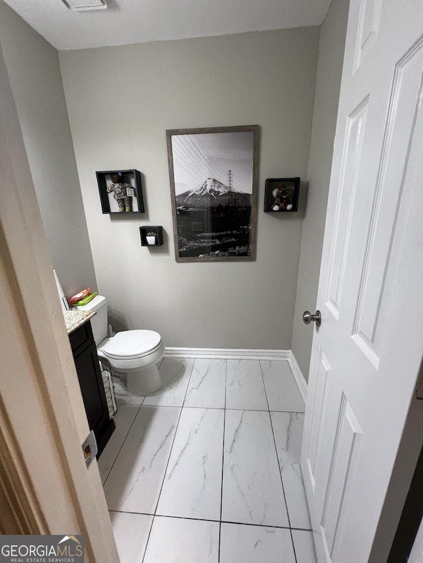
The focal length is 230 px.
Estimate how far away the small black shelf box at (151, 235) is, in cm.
189.6
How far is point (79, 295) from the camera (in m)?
1.79
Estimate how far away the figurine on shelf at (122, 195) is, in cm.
181.5
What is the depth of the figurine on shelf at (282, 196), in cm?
172.1
